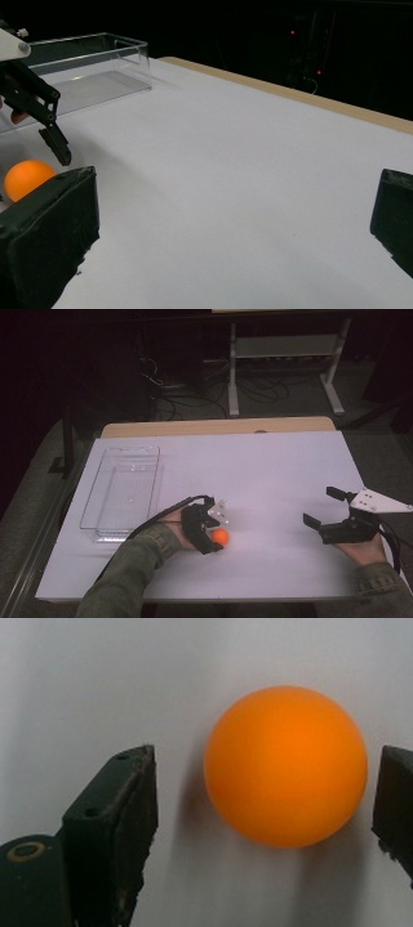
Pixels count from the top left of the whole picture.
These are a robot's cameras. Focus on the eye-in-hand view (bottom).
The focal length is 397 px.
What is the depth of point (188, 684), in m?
0.131
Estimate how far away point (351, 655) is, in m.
0.129
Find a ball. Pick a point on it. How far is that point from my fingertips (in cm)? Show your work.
Where the fingertips would meet: at (266, 775), depth: about 11.4 cm
Ball: at (286, 767), depth: about 8.8 cm
Forward = object depth - fingertip depth = 8.8 - 11.4 = -2.6 cm
Right of the fingertips: about 0.2 cm
Down from the fingertips: about -0.3 cm
Straight-line distance = sqrt(forward^2 + right^2 + down^2) = sqrt((-2.6)^2 + 0.2^2 + (-0.3)^2) = 2.6 cm
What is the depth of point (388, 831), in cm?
9.1
